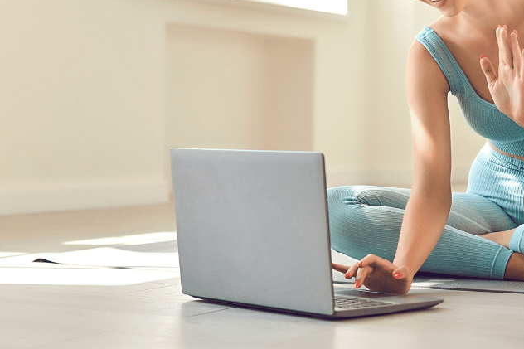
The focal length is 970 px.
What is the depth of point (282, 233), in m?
1.329
